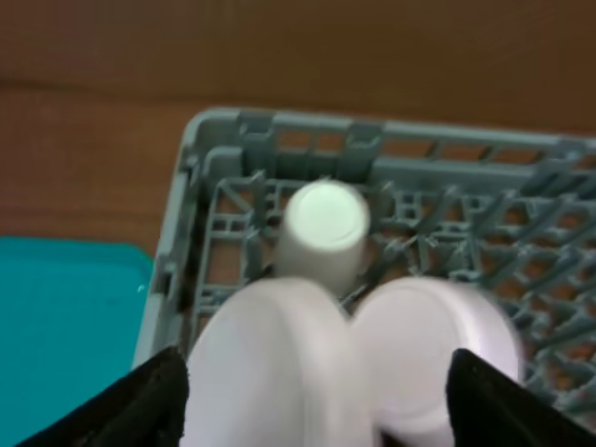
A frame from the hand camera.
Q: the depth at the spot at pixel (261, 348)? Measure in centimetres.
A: 21.2
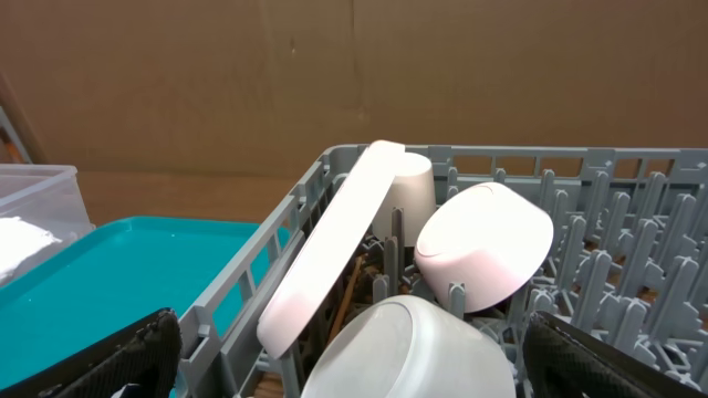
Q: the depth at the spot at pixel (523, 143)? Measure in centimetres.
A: 56.0
